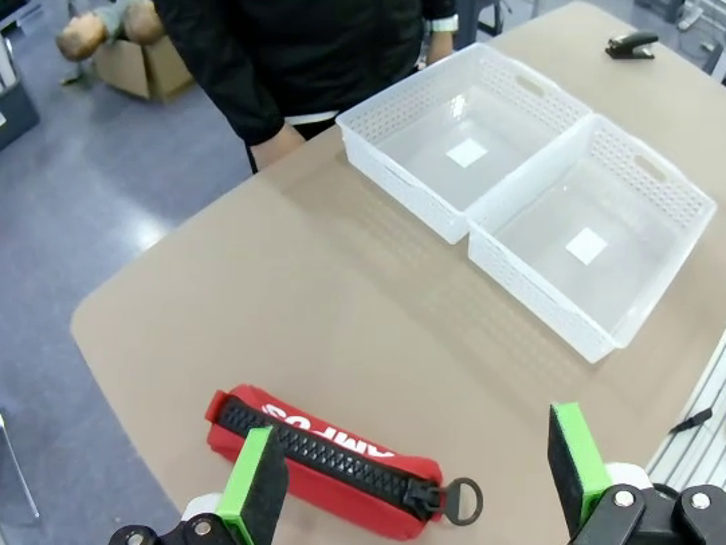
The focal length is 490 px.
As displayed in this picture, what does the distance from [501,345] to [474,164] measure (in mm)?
265

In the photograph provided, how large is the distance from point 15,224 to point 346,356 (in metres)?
2.118

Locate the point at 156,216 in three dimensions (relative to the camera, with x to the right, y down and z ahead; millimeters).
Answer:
(-825, -226, 1823)

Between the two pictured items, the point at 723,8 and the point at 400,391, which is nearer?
the point at 400,391

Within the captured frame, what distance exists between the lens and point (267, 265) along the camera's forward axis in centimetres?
57.0

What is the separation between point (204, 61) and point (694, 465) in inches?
34.79

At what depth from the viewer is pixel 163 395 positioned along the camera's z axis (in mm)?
488

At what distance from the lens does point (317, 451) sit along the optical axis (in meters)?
0.358

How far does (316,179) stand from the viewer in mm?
637

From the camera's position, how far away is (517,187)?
0.554 m

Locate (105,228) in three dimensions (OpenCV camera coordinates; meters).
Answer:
(-1.056, -0.185, 1.805)

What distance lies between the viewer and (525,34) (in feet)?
2.742

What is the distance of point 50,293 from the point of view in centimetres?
164.7

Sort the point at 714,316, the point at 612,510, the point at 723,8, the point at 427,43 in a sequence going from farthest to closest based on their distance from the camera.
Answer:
1. the point at 723,8
2. the point at 427,43
3. the point at 714,316
4. the point at 612,510

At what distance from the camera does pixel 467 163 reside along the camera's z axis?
2.122 ft

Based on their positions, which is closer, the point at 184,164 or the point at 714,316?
the point at 714,316

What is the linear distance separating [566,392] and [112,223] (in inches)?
73.36

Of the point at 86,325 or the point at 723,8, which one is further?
the point at 723,8

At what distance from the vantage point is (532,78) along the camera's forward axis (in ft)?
2.121

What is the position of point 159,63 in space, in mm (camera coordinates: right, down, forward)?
(-956, -980, 2005)

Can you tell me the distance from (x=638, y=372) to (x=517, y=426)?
16.3 centimetres

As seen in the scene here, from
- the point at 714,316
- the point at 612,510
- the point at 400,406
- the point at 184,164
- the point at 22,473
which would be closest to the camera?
the point at 612,510

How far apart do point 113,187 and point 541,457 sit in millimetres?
2039
